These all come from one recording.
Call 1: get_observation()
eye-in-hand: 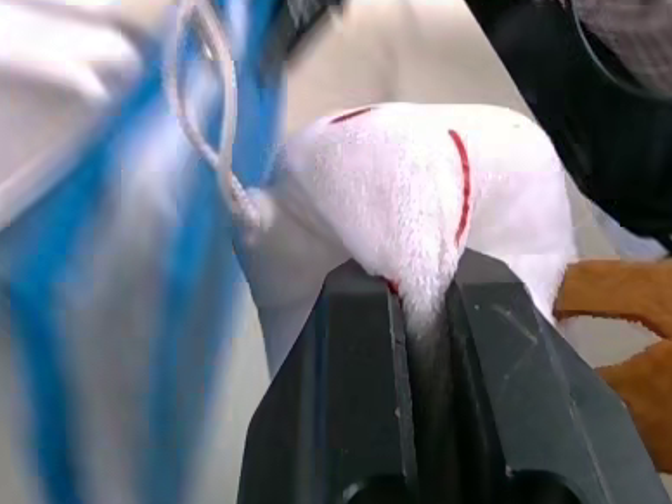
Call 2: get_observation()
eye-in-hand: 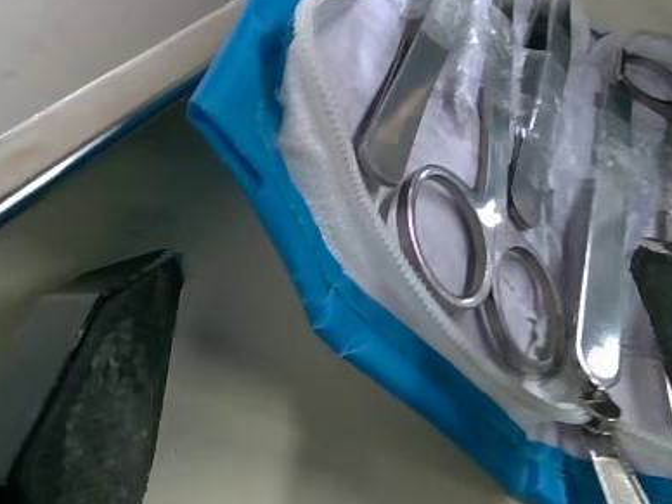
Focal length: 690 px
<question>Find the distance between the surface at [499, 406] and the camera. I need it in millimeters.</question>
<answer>It's roughly 110 mm from the lens.</answer>
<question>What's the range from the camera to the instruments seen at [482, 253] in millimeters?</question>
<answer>Maybe 118 mm.</answer>
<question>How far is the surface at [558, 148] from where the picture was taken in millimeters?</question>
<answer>The surface at [558, 148] sits about 150 mm away.</answer>
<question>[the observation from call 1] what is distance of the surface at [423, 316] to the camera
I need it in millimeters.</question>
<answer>I'd estimate 75 mm.</answer>
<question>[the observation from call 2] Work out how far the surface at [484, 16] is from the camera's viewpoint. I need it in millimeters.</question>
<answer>144 mm from the camera.</answer>
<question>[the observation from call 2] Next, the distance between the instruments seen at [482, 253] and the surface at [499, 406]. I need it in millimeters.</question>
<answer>About 25 mm, straight-line.</answer>
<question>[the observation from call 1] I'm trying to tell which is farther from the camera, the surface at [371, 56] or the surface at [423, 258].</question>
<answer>Farther: the surface at [371, 56]</answer>
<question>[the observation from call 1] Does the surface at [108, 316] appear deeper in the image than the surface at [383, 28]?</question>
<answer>No</answer>
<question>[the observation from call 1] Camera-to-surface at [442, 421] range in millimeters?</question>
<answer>I'd say 72 mm.</answer>
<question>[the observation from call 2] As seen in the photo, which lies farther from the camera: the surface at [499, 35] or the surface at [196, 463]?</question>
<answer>The surface at [499, 35], by depth.</answer>
